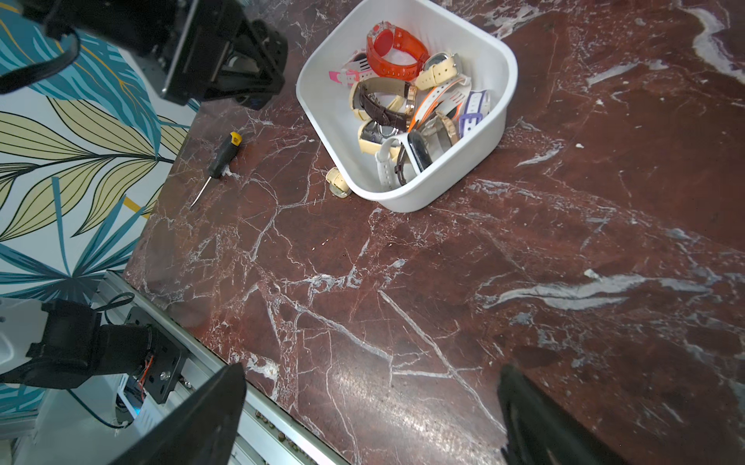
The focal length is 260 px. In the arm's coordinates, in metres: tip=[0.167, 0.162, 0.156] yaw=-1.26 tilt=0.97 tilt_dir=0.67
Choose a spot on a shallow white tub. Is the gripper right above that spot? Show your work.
Shallow white tub: at (403, 201)
Where the gripper would land: (450, 364)
Error right in the image ≈ -0.016 m
Error up in the image ≈ 0.122 m
Image right, in the arm's axes = (cos(yaw), sin(yaw)) = (cos(-1.26), sin(-1.26)) = (0.306, -0.952)
Image up, in the arm's axes = (-sin(yaw), cos(yaw)) = (0.952, 0.306)
Move = error right * image right + error up * image up = -0.016 * (0.306, -0.952) + 0.122 * (0.952, 0.306) = (0.111, 0.053) m
Goal = tip + move = (0.167, 0.162) + (0.111, 0.053) = (0.278, 0.215) m
Length of the move = sqrt(0.111^2 + 0.053^2) = 0.123 m
Lined up (within 0.02 m)? 0.123 >= 0.02, so no
